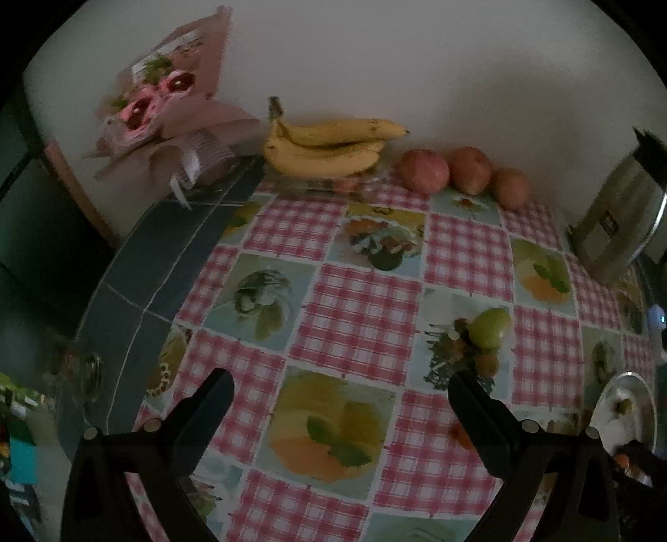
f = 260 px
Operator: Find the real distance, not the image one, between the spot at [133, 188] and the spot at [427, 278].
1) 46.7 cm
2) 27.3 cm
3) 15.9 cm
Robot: 1) 46.7 cm
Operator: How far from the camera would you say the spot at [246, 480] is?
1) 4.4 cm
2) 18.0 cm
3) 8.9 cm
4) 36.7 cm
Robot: 2) 18.0 cm
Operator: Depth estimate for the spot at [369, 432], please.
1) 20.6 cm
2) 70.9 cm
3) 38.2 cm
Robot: 1) 20.6 cm
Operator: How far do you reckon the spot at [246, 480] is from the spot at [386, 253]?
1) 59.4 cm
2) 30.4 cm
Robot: 2) 30.4 cm
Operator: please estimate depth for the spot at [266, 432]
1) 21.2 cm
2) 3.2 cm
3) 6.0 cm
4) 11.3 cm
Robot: 1) 21.2 cm
